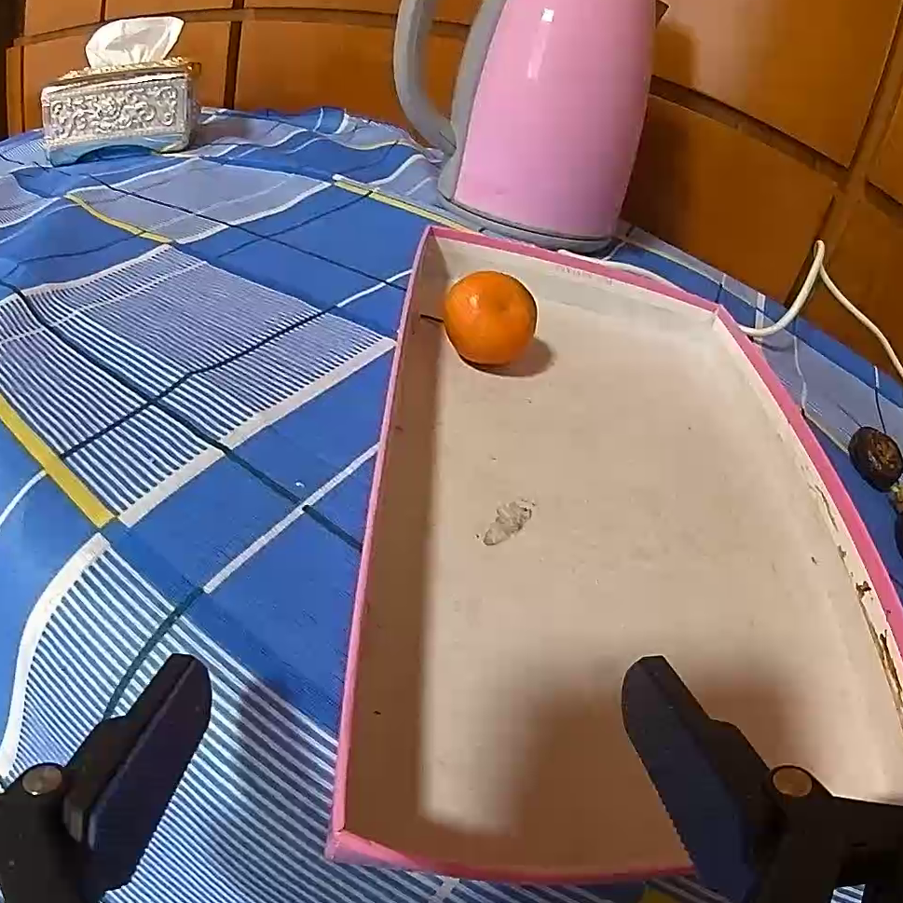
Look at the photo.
the orange at (489,310) - width: 3.9 cm
closer to camera (the pink kettle vs the silver tissue box): the pink kettle
